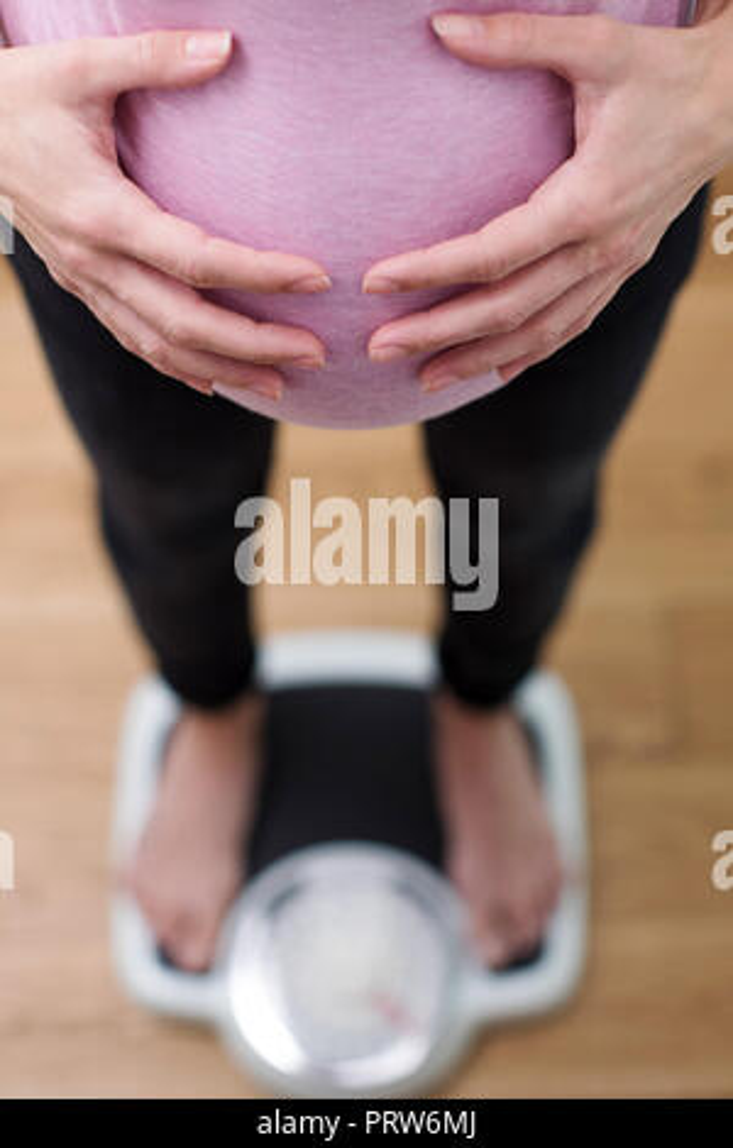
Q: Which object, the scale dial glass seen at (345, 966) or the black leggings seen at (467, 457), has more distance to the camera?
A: the scale dial glass
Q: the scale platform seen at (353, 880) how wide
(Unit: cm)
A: 28.5 cm
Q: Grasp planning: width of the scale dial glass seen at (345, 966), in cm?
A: 14.7 cm
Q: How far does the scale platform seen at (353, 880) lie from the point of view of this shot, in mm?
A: 1279 mm
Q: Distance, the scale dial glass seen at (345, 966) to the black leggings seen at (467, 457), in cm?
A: 36.9 cm
